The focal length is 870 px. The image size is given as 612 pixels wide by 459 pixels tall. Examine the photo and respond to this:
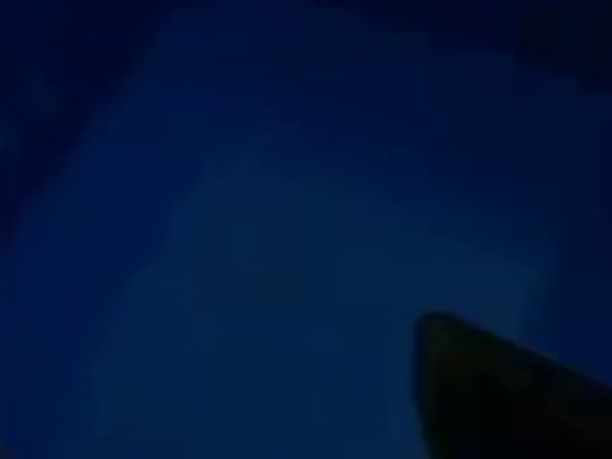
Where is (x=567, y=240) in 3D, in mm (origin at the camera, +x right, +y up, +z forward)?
(119, -5, 435)

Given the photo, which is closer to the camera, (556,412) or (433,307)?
(556,412)

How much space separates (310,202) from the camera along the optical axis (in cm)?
45.1

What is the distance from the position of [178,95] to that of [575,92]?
0.207m

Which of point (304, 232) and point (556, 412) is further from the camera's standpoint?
point (304, 232)

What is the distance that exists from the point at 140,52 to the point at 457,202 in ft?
0.648

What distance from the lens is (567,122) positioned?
1.524ft

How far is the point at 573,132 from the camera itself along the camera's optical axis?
18.21 inches

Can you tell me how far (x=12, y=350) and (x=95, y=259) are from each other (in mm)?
62

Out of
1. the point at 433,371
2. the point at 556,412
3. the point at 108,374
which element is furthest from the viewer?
the point at 108,374

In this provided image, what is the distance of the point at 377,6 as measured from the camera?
49.5 cm

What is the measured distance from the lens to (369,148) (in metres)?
0.465

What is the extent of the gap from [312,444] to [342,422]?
16 millimetres

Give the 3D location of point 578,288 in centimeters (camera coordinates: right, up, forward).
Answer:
(12.0, -2.6, 42.4)

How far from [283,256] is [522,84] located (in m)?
0.155

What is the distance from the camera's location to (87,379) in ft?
1.337

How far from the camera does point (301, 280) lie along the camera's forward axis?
0.431m

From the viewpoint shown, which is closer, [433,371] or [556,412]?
[556,412]

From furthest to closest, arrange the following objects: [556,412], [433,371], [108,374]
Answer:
[108,374], [433,371], [556,412]

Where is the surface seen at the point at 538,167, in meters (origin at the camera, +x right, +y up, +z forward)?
(0.111, 0.031, 0.454)

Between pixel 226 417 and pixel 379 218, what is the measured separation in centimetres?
12.5

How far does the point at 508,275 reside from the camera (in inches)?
16.86

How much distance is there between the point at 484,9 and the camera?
460mm
